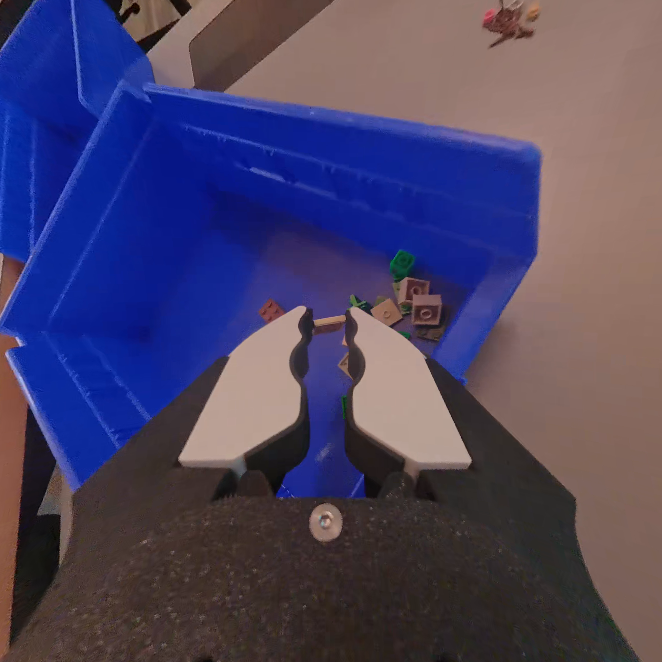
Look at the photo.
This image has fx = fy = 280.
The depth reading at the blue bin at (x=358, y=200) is 157 millimetres.
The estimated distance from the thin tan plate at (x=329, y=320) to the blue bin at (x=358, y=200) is 74 millimetres.
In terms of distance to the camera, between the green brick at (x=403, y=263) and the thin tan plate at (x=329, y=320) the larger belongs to the green brick.
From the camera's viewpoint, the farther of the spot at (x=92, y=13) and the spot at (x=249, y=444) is the spot at (x=92, y=13).
